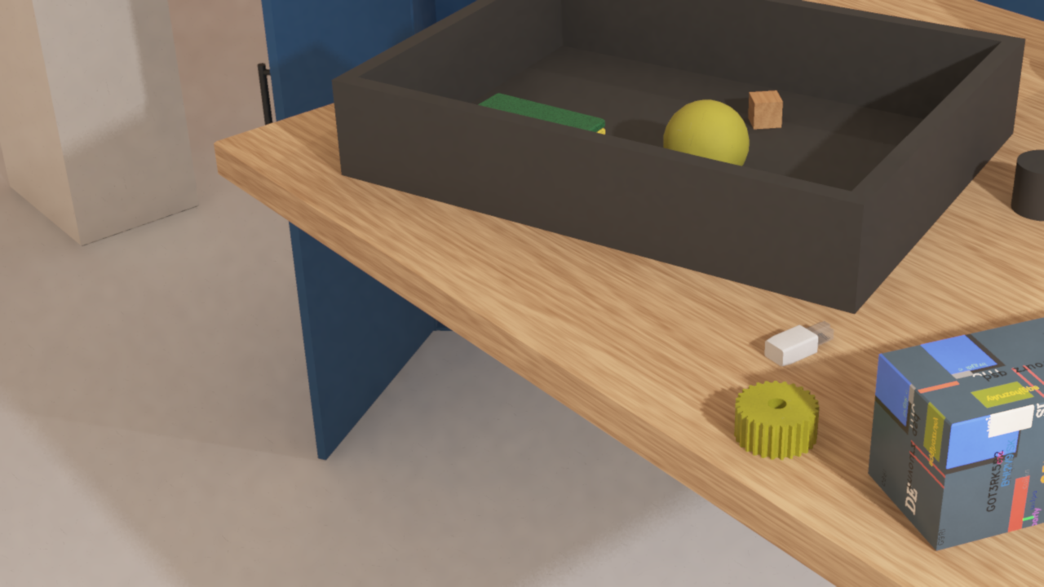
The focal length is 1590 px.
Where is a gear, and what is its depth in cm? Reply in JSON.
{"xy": [776, 420], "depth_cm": 84.0}
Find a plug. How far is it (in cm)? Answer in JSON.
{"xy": [797, 343], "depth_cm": 92.1}
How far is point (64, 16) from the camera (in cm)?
279.6
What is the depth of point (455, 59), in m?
1.228
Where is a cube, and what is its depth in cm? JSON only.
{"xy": [765, 109], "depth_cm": 119.3}
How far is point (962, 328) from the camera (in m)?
0.951
